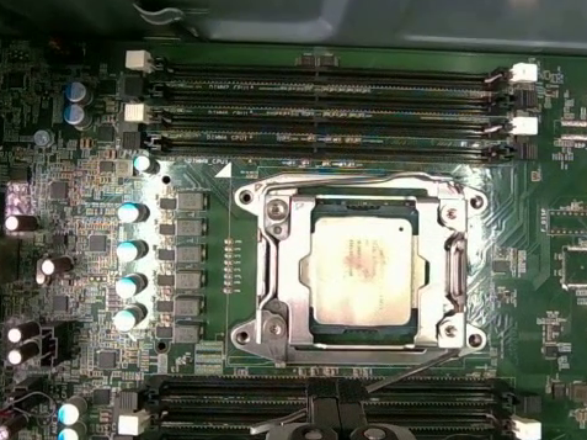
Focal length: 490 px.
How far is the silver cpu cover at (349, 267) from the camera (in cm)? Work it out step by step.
Actual size ≈ 8.2 cm
Edge pixels: (258, 267), (466, 269)
Apparent size = sqrt((466 - 258)^2 + (269 - 267)^2) = 208 px
Distance = focal length * actual size / apparent size = 490 * 8.2 / 208 = 19.3 cm
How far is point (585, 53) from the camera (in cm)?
20.2
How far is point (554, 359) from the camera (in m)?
0.198
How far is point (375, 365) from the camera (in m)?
0.195
